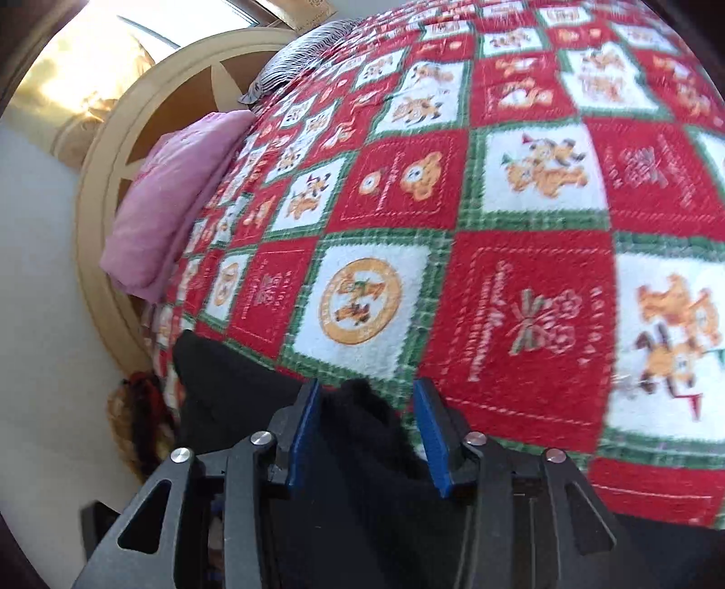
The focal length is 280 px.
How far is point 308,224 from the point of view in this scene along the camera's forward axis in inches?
8.28

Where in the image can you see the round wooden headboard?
[99,190]

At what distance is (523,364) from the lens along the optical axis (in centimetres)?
9.7

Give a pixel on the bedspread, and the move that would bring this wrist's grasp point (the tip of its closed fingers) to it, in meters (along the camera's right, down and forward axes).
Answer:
(498, 204), offset (0.068, -0.092, -0.003)

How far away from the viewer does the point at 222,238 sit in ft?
1.109

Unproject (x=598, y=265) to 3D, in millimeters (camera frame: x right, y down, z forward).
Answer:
(100, -20, 87)

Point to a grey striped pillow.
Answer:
(295, 59)

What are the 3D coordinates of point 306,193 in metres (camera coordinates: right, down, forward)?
(-0.054, -0.108, 0.235)

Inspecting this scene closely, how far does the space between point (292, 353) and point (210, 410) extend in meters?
0.088

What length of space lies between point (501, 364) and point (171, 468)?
0.121m

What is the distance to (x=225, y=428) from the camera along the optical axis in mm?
167

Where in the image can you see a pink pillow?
[167,199]

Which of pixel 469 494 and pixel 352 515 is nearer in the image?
pixel 469 494

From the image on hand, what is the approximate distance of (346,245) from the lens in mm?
173

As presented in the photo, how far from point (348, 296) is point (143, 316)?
0.922 metres

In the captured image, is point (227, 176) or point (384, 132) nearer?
point (384, 132)

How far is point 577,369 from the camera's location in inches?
3.25

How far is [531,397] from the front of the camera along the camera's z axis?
0.296ft

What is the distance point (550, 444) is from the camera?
3.12 inches

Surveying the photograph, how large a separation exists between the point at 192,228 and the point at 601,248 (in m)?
0.678

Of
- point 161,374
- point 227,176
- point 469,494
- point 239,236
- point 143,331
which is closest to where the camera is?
point 469,494
